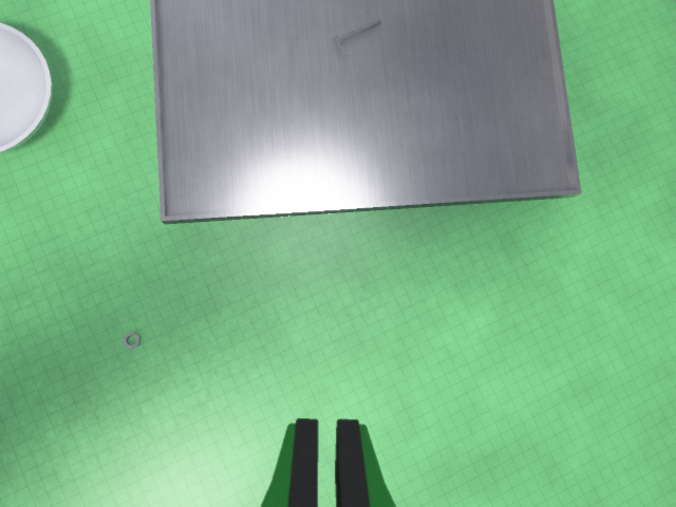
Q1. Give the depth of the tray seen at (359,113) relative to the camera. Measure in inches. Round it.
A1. 16 in

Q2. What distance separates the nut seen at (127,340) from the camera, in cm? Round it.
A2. 37 cm

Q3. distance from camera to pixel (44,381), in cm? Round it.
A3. 36 cm

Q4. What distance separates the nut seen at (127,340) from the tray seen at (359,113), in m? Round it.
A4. 0.23 m

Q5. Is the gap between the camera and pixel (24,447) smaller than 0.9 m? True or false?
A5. true

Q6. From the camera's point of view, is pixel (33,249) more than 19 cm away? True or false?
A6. true

